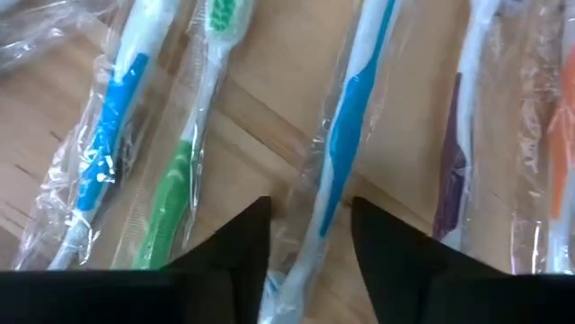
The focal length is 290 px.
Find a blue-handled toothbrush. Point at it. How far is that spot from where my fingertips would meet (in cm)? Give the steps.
Where the fingertips would meet: at (316, 215), depth ≈ 11.0 cm
Blue-handled toothbrush: at (366, 49), depth ≈ 10.1 cm
Forward = object depth - fingertip depth = 10.1 - 11.0 = -0.9 cm
Right of the fingertips ≈ 1.7 cm
Down from the fingertips ≈ -5.9 cm
Distance = √(forward² + right² + down²) = √((-0.9)² + 1.7² + (-5.9)²) = 6.2 cm
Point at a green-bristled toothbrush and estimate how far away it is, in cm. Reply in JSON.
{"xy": [228, 16], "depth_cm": 10.1}
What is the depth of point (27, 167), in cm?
11.2
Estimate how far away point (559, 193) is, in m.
0.107
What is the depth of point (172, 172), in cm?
10.7
